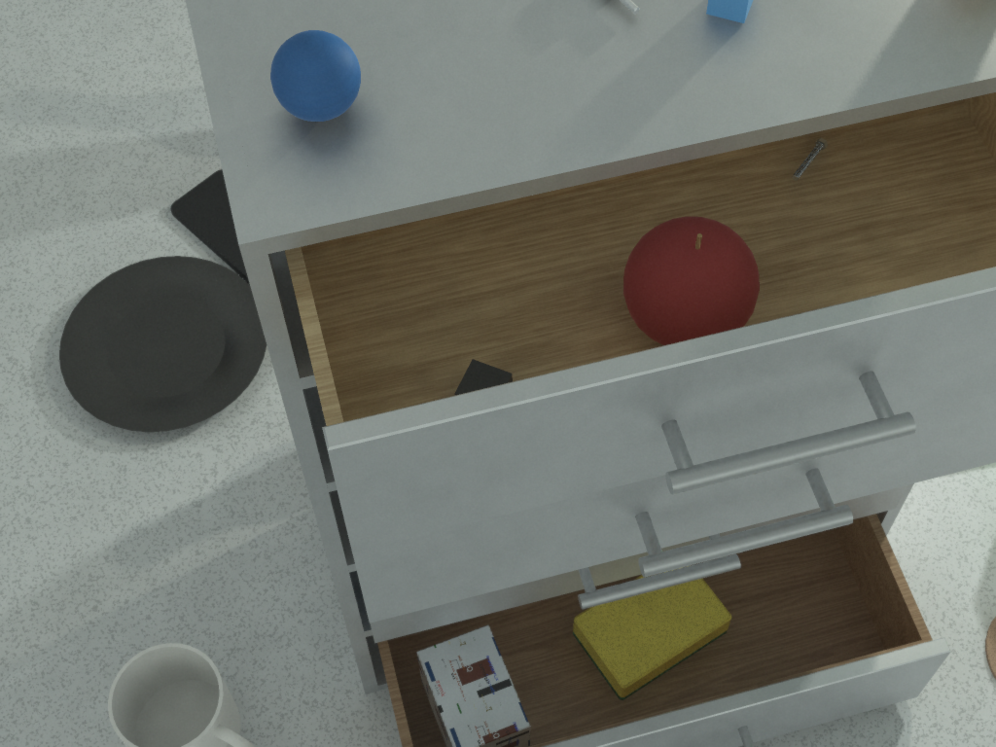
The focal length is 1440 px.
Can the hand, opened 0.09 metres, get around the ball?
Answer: Yes.
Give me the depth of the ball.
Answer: 0.67 metres.
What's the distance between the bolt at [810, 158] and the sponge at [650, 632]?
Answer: 0.49 metres.
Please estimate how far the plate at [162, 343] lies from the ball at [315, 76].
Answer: 0.77 metres.
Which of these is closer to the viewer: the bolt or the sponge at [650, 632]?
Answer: The bolt.
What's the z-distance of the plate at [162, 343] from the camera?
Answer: 1.39 metres.
